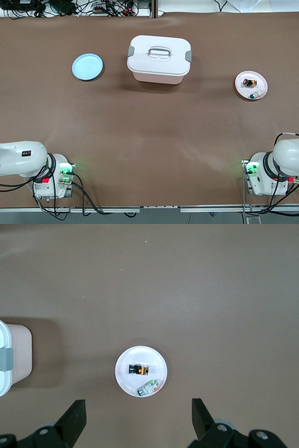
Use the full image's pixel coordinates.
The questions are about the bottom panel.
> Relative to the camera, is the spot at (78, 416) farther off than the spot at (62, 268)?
No
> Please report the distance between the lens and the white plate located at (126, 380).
Roughly 25.9 inches
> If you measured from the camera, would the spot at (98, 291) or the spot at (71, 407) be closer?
The spot at (71, 407)
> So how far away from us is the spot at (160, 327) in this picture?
Roughly 25.5 inches
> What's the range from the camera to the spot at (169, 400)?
Roughly 26.1 inches
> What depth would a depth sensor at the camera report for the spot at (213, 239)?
Roughly 24.5 inches
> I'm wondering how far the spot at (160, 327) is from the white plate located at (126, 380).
Roughly 9.0 inches
